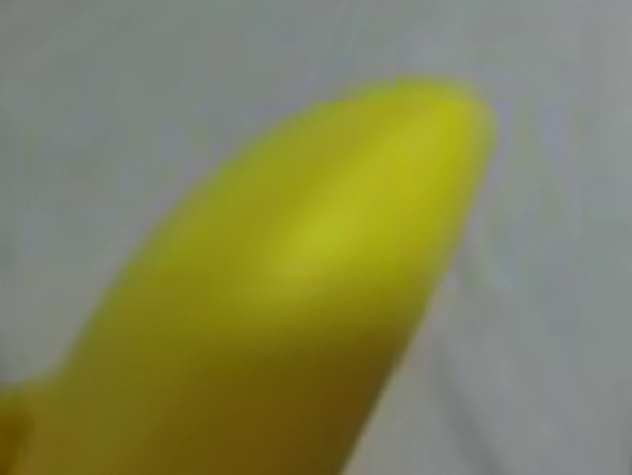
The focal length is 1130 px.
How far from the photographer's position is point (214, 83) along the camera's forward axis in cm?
46.1

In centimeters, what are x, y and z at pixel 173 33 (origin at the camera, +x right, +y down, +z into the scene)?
(-5.8, -8.5, 46.5)

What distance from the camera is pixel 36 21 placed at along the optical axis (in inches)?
18.43

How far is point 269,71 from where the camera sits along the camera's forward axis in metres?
0.461

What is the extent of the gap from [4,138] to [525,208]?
0.216m

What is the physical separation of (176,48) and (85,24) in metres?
0.041

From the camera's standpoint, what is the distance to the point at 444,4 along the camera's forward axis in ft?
1.529

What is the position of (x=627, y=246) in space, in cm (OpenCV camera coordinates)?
(12.7, 0.3, 44.5)

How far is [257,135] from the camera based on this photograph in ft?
1.493

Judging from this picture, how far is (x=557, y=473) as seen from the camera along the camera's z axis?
0.426 metres

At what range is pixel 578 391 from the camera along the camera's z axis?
43.3 cm

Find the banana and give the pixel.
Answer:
[240,429]

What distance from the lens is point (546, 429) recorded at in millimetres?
430

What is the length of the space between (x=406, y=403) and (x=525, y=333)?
0.055 metres
